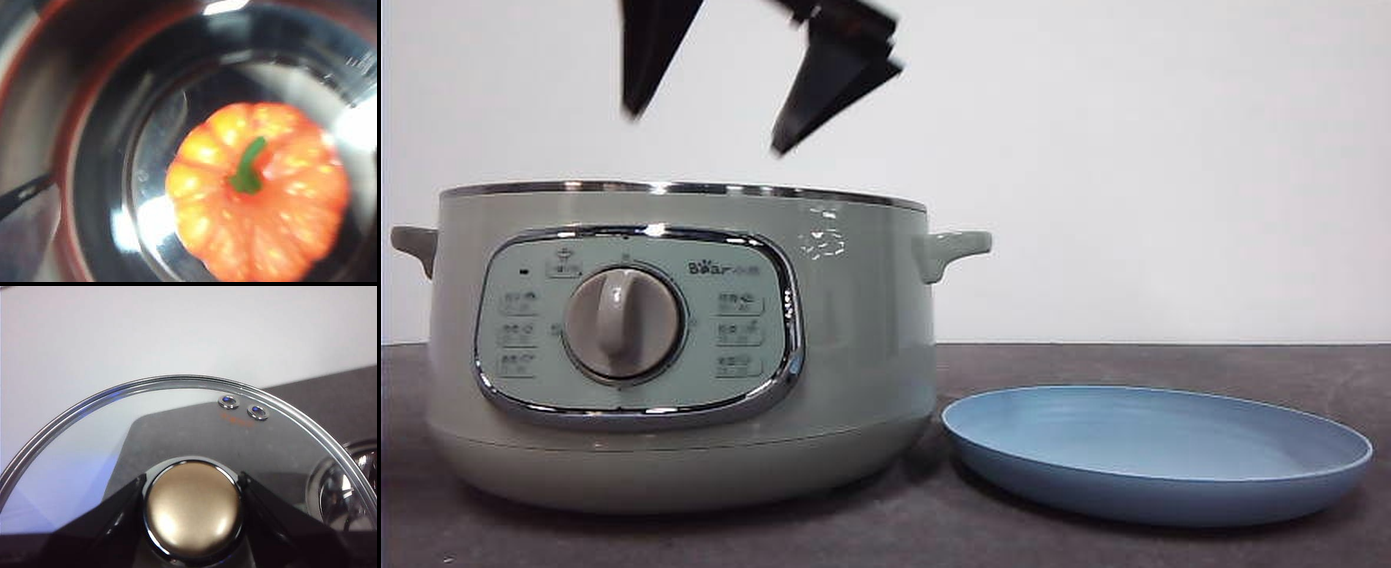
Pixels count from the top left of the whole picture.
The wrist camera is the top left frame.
1. which direction should the robot hand go, and how much, to face the pumpkin at [256, 194] straight on
Roughly is fine. Write numbers in words.
One centimetre right, four centimetres down
2. how far till the fingertips are even with the pumpkin at [256, 194]
Roughly is fine. Write numbers in words.
Five centimetres
